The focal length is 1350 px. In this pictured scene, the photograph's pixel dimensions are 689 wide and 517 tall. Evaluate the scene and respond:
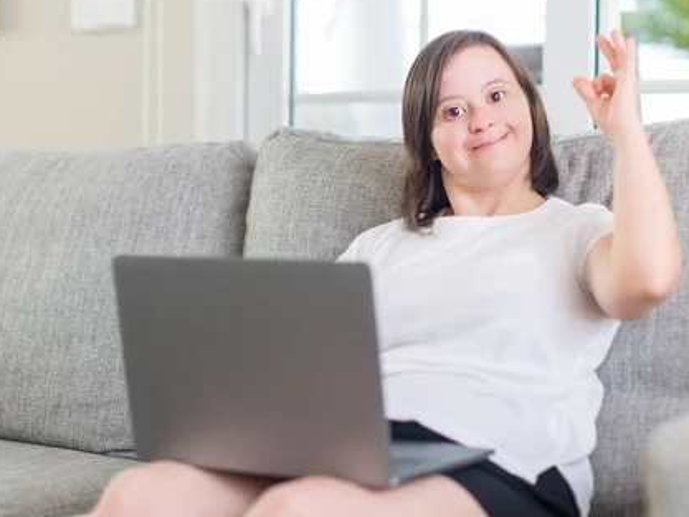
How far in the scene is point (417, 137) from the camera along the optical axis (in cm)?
180

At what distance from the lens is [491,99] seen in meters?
1.75

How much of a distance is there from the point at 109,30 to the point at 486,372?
5.57 ft

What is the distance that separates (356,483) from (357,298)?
195 mm

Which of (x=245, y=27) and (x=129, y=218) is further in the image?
(x=245, y=27)

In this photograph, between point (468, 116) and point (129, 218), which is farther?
point (129, 218)

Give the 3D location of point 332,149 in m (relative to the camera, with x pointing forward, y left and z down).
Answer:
(2.01, 0.02, -0.16)

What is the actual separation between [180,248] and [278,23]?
3.08 feet

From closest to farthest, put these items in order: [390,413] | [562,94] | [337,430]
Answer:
[337,430]
[390,413]
[562,94]

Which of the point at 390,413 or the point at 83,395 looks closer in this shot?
the point at 390,413

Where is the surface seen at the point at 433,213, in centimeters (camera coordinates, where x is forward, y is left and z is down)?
(180, -12, -6)

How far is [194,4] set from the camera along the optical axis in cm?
287

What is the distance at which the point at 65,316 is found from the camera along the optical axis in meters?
2.08

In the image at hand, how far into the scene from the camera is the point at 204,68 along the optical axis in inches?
113

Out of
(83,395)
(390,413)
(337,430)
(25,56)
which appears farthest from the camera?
(25,56)

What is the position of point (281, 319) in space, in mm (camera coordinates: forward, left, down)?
(1237, 58, 56)

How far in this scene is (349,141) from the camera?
2.03 meters

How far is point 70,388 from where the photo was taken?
6.72 ft

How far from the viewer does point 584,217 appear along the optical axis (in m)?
1.63

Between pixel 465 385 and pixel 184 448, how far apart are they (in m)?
0.34

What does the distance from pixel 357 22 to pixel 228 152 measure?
29.9 inches

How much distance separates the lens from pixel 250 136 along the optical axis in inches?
114

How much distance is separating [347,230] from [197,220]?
1.00 feet
